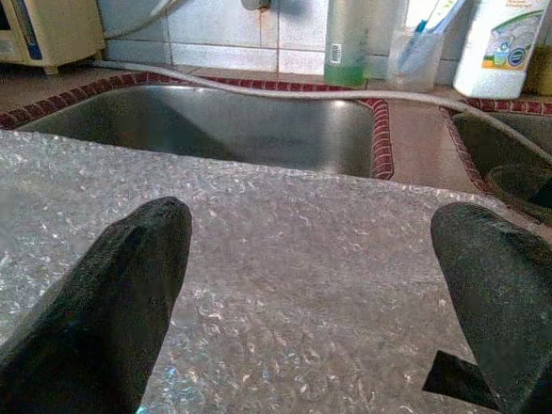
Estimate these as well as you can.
### How far does the camera sit from the bubble wrap at (x=293, y=262)?
The range from the camera to the bubble wrap at (x=293, y=262) is 169 millimeters.

### Judging by depth only, is the surface at (x=526, y=338) nearer to the viewer than the surface at (x=384, y=26)? (Y/N)
Y

### Need depth of the surface at (x=37, y=289) from the camera.
The surface at (x=37, y=289) appears at a camera distance of 157 millimeters.

